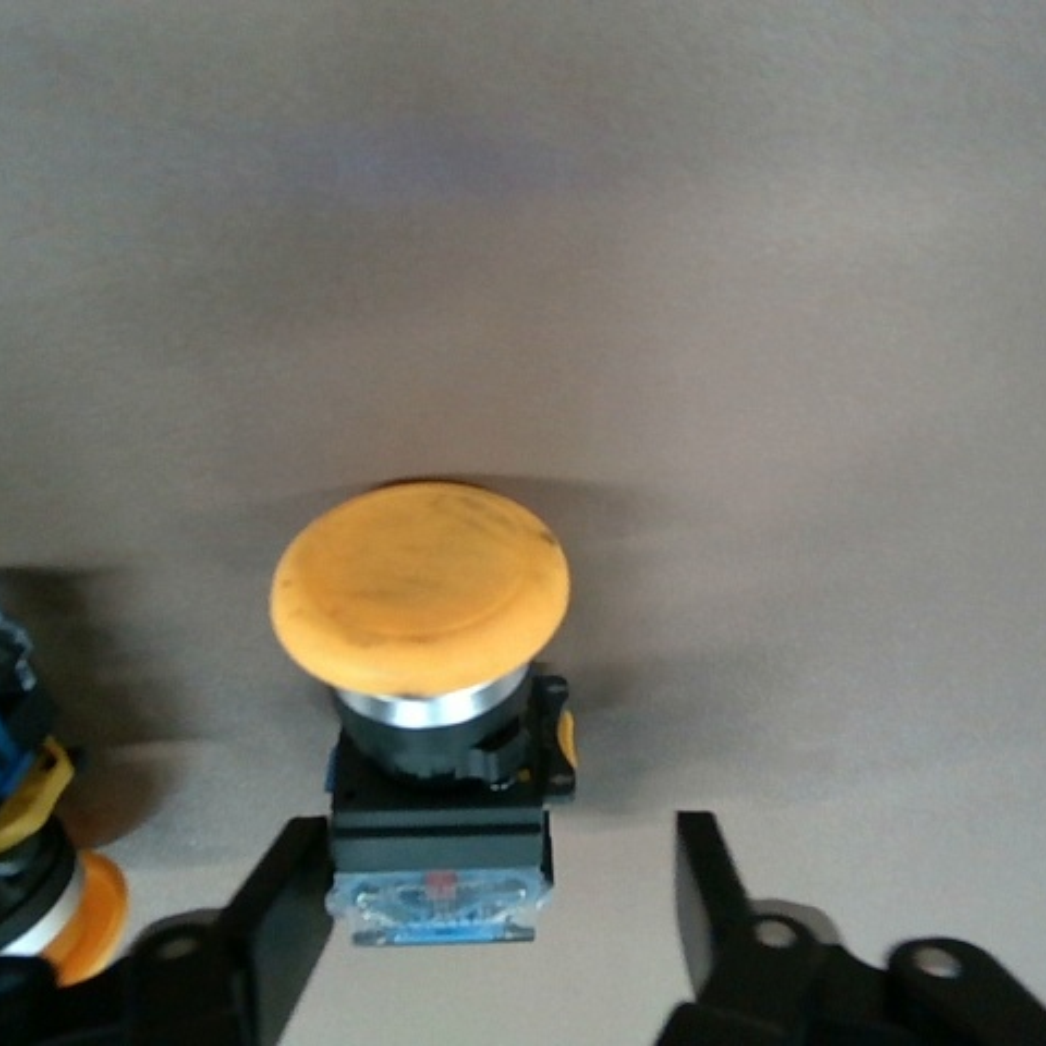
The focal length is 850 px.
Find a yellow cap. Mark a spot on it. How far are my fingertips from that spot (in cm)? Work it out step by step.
Where the fingertips would meet: at (505, 851), depth ≈ 16.4 cm
Yellow cap: at (417, 589), depth ≈ 10.7 cm
Forward = object depth − fingertip depth = 10.7 − 16.4 = -5.7 cm
Right of the fingertips ≈ -0.7 cm
Down from the fingertips ≈ -5.5 cm
Straight-line distance = √(forward² + right² + down²) = √((-5.7)² + (-0.7)² + (-5.5)²) = 8.0 cm
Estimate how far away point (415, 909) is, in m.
0.139
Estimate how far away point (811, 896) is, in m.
0.199
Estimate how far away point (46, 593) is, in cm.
13.5
